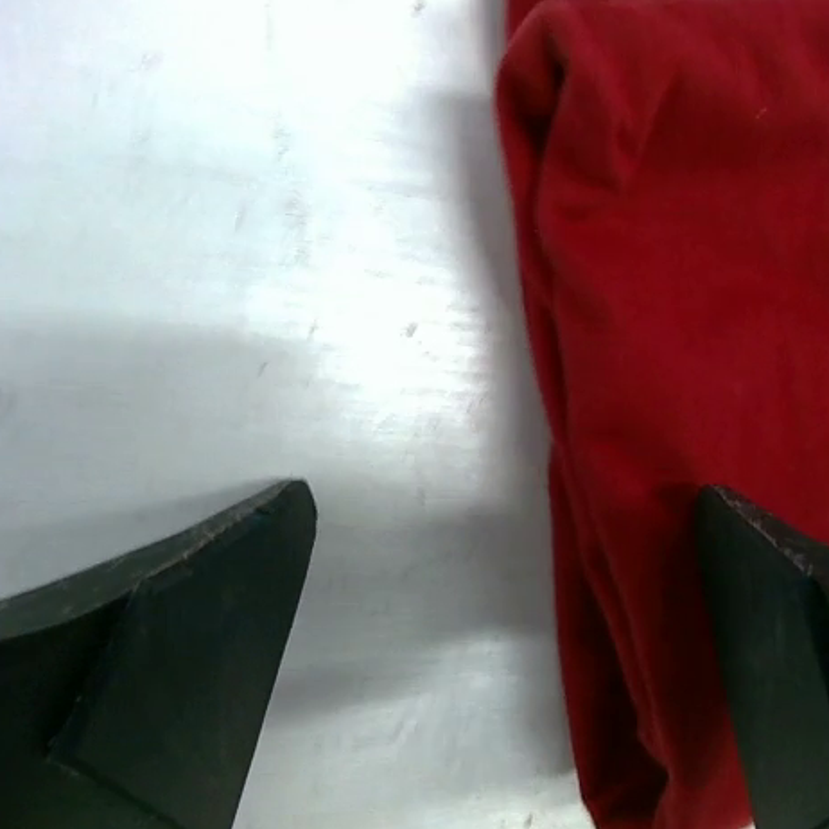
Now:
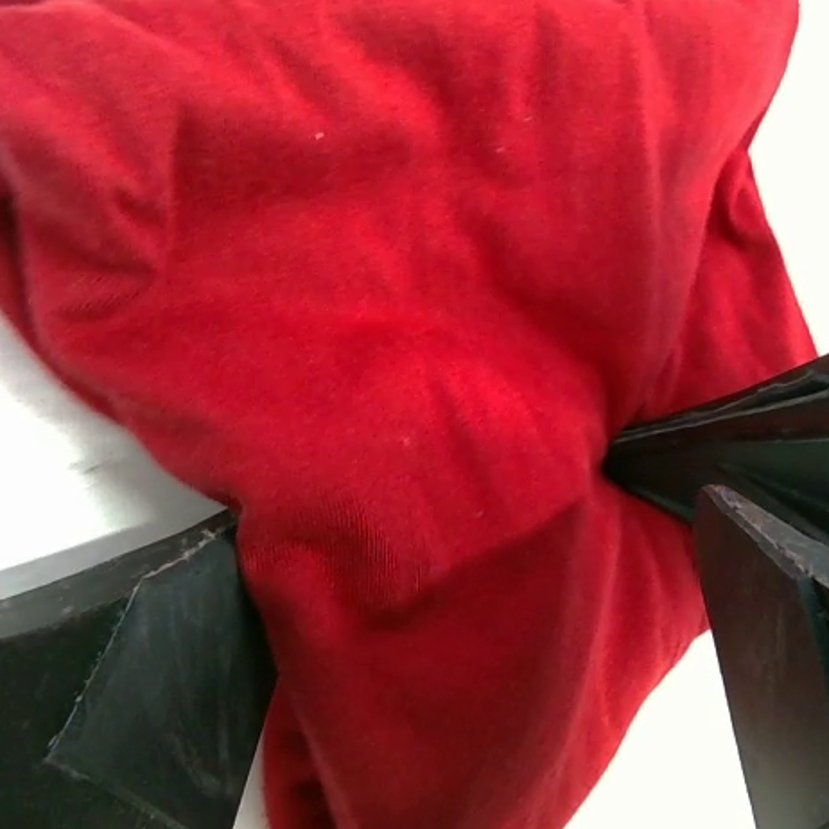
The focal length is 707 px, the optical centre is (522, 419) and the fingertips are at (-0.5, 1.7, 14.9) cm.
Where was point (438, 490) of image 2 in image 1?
[754, 439]
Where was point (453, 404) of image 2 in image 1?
[794, 372]
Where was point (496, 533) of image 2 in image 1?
[798, 495]
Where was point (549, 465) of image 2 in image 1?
out of view
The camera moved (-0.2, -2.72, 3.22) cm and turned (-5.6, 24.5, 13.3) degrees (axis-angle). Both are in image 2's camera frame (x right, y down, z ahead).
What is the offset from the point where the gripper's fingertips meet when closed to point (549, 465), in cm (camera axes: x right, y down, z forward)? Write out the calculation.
Same point in image 1: out of view, so can't triangulate
Depth by eye ≈ 15.8 cm
Right of the camera = (x - centre x) · depth / focal length = (549 - 522) · 15.8 / 707 = 0.6 cm
Down from the camera = (y - centre y) · depth / focal length = (465 - 419) · 15.8 / 707 = 1.0 cm
From the fingertips = (right, down, depth) - fingertips = (0.6, 1.0, 15.8) - (-0.5, 1.7, 14.9) = (1.1, -0.7, 0.9) cm
Would closing now pinch that exact spot? maybe
